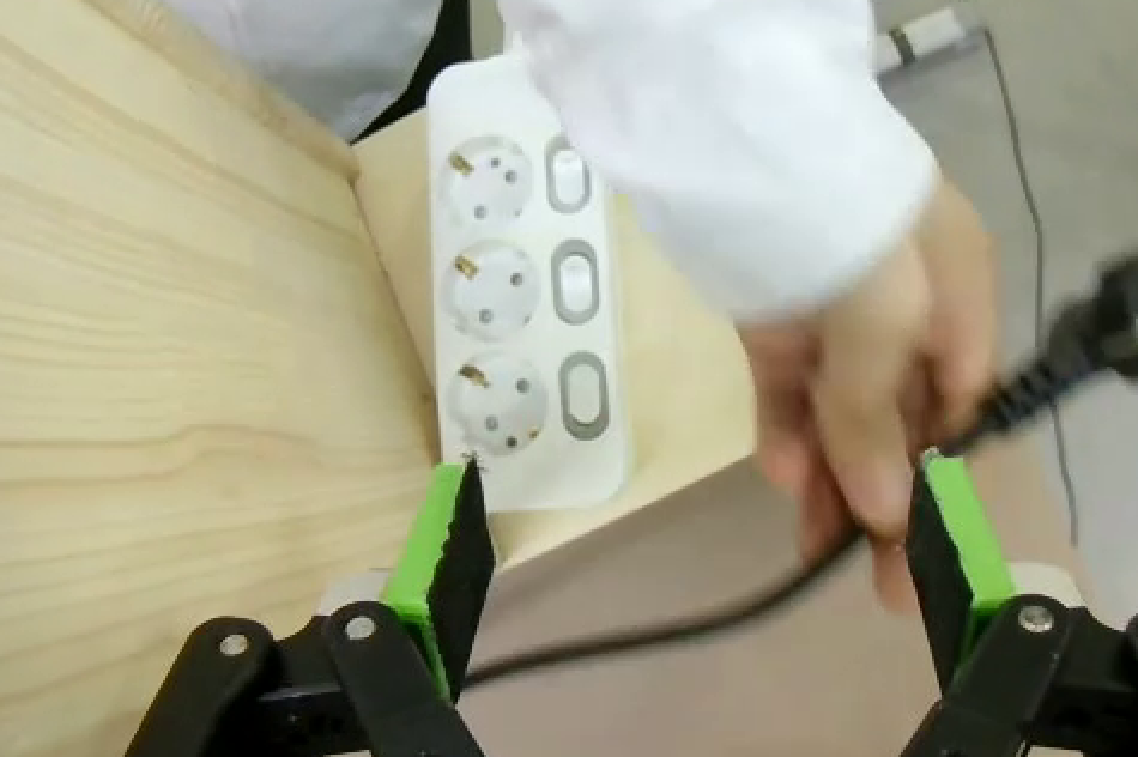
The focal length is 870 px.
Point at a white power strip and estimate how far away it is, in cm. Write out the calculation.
Position in the image: (528, 382)
Edges: (502, 59), (540, 508)
Size in the image = sqrt((540 - 502)^2 + (508 - 59)^2) = 451 px
True size: about 17.2 cm
Depth = focal length * true size / size in the image = 870 * 17.2 / 451 = 33.2 cm
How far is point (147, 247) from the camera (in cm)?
18.0
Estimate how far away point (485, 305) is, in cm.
32.4
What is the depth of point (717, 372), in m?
0.35
